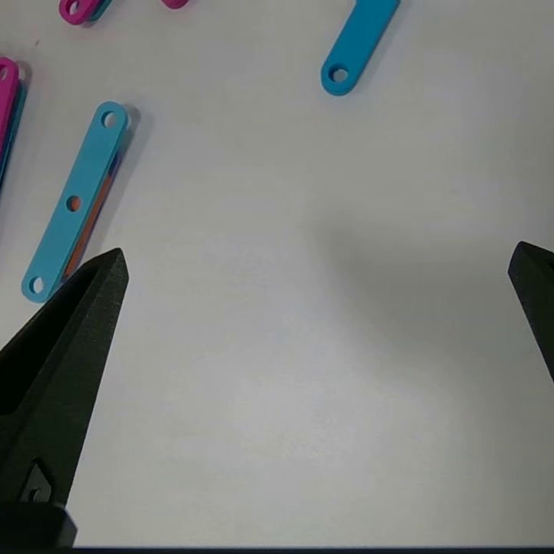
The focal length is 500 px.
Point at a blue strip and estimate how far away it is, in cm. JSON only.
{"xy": [366, 24], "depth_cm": 24.3}
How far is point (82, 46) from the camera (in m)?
0.294
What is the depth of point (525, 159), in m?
0.228
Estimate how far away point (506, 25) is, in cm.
23.4
